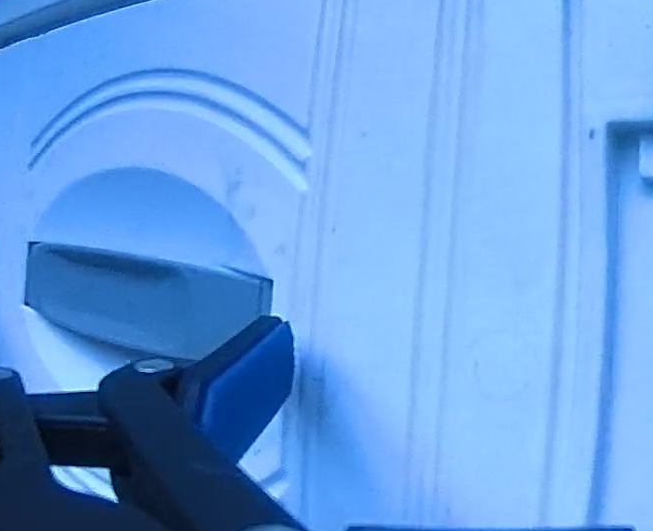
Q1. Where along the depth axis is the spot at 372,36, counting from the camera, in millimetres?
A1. It's about 138 millimetres away.

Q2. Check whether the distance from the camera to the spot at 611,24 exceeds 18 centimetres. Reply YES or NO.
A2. NO.

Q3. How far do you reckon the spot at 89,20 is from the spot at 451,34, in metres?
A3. It's about 0.120 metres.

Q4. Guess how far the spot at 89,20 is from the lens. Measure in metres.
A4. Roughly 0.200 metres from the viewpoint.

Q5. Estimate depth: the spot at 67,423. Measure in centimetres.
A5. 9.2 centimetres from the camera.

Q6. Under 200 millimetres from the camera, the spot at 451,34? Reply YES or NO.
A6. YES.

